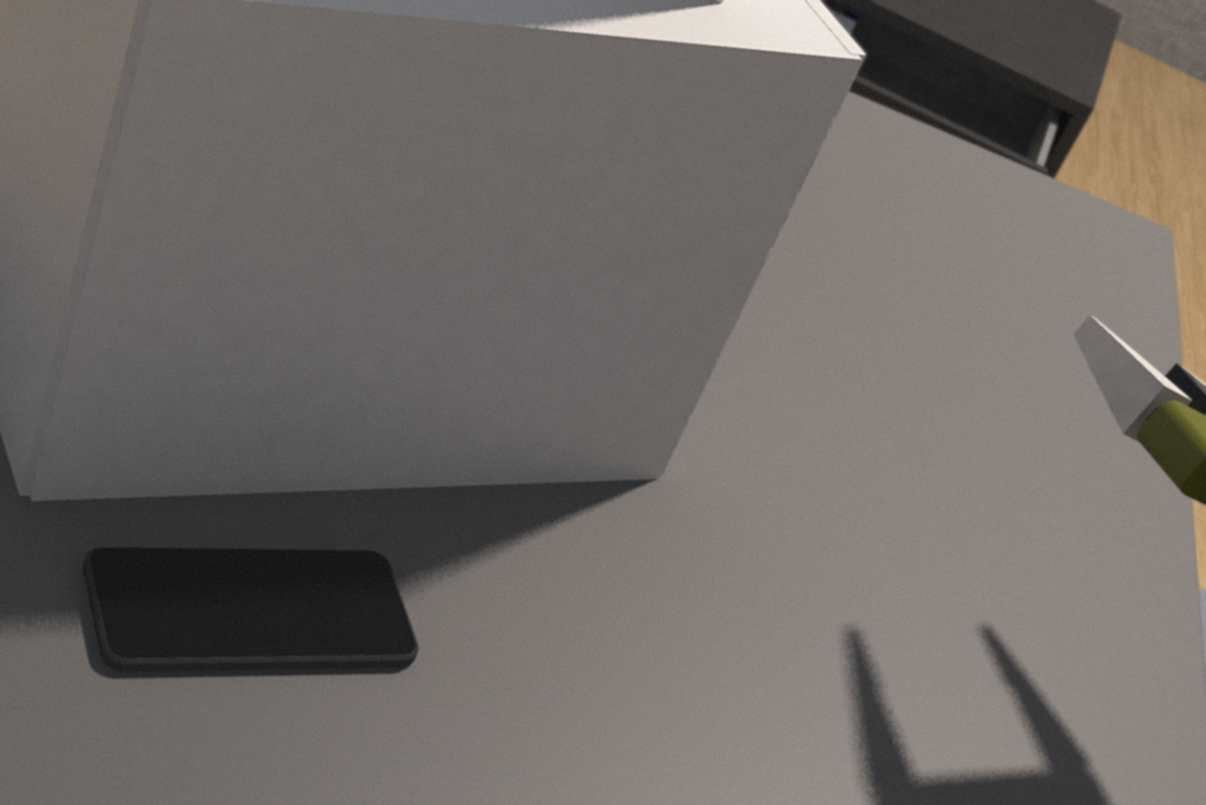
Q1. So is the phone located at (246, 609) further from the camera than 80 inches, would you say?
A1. No

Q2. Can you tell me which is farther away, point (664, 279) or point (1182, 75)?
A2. Probably point (1182, 75).

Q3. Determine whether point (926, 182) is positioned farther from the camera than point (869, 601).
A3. Yes

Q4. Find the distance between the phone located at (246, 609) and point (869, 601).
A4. My estimate is 13.7 inches.

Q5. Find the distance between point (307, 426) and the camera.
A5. The depth is 38.3 inches.

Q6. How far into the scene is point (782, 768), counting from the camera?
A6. Roughly 38.1 inches.

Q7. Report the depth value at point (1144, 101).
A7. I'd say 160.6 inches.

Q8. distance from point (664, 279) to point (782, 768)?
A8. roughly 9.5 inches

